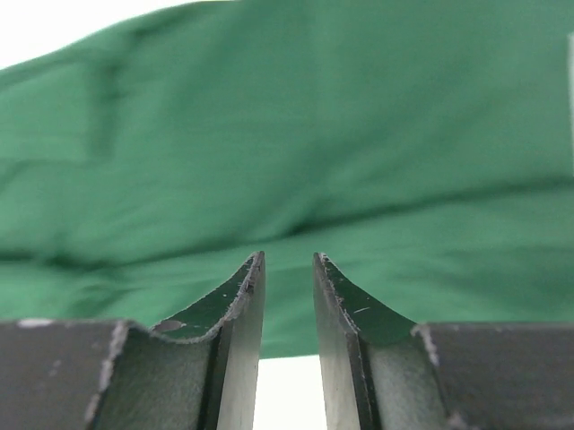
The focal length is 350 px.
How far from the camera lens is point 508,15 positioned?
214 mm

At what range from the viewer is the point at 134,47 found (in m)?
0.271

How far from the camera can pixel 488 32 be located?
8.59 inches

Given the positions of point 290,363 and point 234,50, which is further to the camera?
point 290,363

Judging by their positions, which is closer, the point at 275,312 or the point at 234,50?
the point at 234,50

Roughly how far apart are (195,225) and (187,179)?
0.127 feet

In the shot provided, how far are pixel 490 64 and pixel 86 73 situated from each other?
29.7 centimetres

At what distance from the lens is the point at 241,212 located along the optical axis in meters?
0.285

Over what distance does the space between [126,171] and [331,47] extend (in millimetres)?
197

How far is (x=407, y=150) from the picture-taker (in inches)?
9.73

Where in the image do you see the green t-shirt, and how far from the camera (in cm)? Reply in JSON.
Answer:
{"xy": [287, 134], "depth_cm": 26.4}

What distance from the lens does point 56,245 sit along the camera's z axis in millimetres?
328

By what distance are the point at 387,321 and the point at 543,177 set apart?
22.2cm

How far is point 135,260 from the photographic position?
0.319 metres

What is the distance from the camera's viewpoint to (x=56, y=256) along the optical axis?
33.4 cm

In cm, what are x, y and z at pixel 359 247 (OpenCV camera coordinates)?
(5.3, 2.3, 27.1)

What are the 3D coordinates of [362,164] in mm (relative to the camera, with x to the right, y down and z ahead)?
(52, -39, 256)

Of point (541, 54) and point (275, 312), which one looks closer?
point (541, 54)
